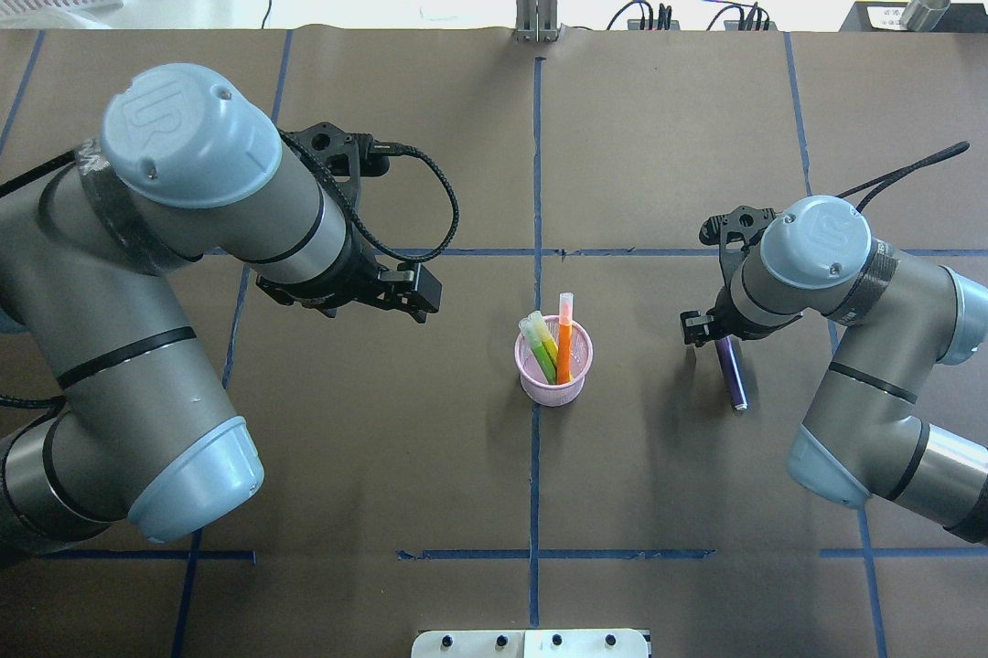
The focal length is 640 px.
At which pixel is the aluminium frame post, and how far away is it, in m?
(536, 20), 0.992 m
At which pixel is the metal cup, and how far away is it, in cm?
(919, 15), 107.6 cm
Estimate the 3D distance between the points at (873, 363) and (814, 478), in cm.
10.9
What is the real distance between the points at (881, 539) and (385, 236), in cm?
74.8
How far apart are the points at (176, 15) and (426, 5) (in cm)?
46.0
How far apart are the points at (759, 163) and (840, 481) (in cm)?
56.5
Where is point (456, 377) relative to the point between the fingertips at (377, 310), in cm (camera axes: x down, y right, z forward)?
8.2, 4.9, 19.8
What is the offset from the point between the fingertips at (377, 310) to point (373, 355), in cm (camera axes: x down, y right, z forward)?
5.4, -6.2, 20.9
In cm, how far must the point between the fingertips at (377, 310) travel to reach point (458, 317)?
23.0
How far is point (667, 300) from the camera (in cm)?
87.2
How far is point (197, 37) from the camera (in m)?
1.03
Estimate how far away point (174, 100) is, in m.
0.33
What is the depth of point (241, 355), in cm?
83.7
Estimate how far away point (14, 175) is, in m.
0.93
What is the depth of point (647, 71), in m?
1.01
